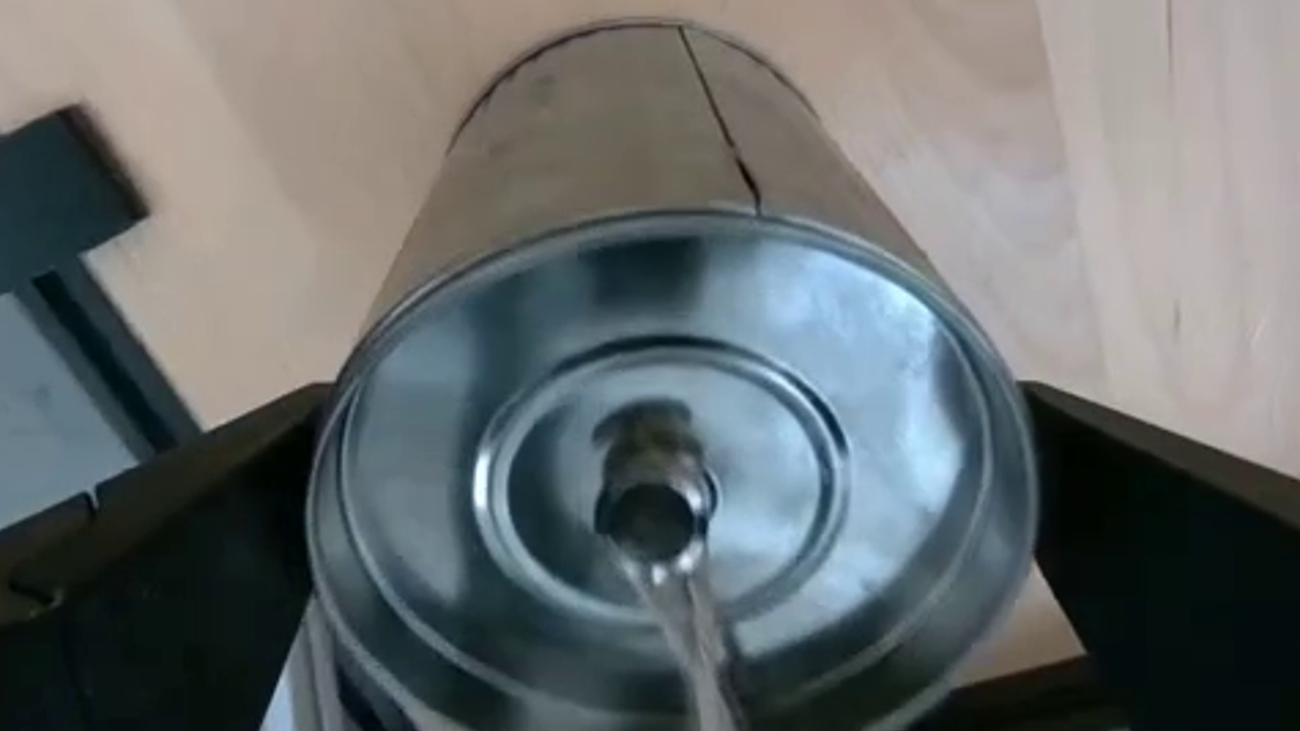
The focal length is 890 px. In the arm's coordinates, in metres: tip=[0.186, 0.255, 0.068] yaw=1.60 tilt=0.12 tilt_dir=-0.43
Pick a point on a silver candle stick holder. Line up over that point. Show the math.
Silver candle stick holder: at (658, 450)
Going straight down, the gripper lands at: (669, 416)
Gap right in the image: about -0.002 m
Gap up in the image: about 0.010 m (as if seen from straight overhead; perspective puts the point's pixel below the landing spot)
Image right, in the arm's axes = (cos(yaw), sin(yaw)) = (cos(1.60), sin(1.60)) = (-0.029, 1.000)
Image up, in the arm's axes = (-sin(yaw), cos(yaw)) = (-1.000, -0.029)
Move = gap right * image right + gap up * image up = -0.002 * (-0.029, 1.000) + 0.010 * (-1.000, -0.029) = (-0.010, -0.002) m
New position = tip + move = (0.186, 0.255) + (-0.010, -0.002) = (0.176, 0.253) m
Length of the move = sqrt((-0.010)^2 + (-0.002)^2) = 0.010 m
Lined up before the move (within 0.02 m)? 0.010 < 0.02, so yes
